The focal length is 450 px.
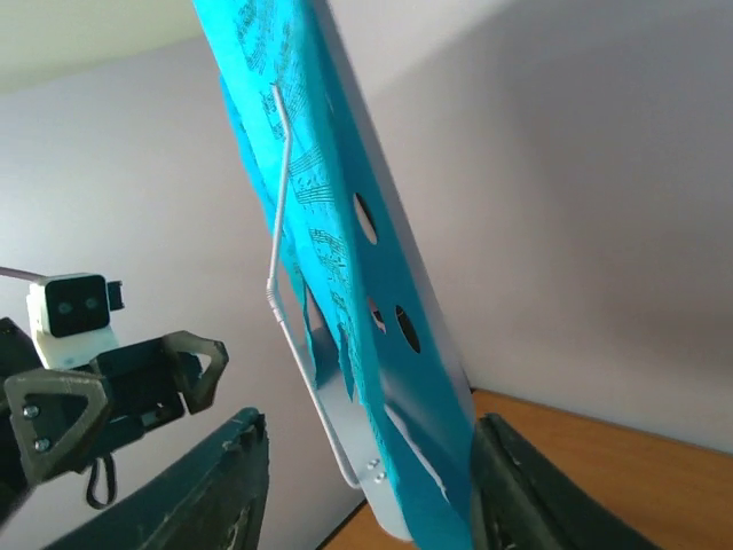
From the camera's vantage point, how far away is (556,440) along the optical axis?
0.810 meters

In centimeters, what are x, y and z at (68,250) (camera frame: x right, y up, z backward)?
(-47.2, 3.6, -70.2)

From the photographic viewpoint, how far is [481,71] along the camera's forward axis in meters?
0.620

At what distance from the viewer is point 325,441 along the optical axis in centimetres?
93.7

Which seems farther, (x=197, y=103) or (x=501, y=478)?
(x=197, y=103)

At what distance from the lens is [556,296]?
73.4cm

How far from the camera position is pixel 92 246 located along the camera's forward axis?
72.0 centimetres

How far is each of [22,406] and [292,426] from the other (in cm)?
67.8

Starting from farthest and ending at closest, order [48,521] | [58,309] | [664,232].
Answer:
[48,521]
[664,232]
[58,309]

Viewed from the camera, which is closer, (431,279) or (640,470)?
(640,470)

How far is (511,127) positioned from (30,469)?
63.3 centimetres

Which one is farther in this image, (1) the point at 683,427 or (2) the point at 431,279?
(2) the point at 431,279

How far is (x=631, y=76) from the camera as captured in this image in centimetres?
48.7

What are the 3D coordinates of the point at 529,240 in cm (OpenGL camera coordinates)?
(26.1, 5.2, -71.4)

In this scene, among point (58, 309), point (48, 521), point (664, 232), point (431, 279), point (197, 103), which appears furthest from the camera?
point (431, 279)

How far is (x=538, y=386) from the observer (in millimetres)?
890

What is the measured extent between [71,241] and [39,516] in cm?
41.4

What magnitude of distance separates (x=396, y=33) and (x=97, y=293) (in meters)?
0.587

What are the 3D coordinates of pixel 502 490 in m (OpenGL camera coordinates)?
(0.023, -0.036, -0.074)

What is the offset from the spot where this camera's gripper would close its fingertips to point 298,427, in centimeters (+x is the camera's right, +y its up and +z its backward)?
(-13.8, -28.1, -80.9)

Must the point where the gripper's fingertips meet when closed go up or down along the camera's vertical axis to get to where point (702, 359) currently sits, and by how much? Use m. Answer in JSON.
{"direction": "down", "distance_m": 0.084}

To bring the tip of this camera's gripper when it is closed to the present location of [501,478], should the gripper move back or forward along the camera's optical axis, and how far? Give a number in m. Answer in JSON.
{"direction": "back", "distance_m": 0.021}

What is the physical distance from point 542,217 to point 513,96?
18.1 centimetres

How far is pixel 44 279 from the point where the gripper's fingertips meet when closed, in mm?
311

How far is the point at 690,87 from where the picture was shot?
0.453 m

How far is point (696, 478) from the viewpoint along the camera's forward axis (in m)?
0.634

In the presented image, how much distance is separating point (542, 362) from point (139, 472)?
2.432 ft
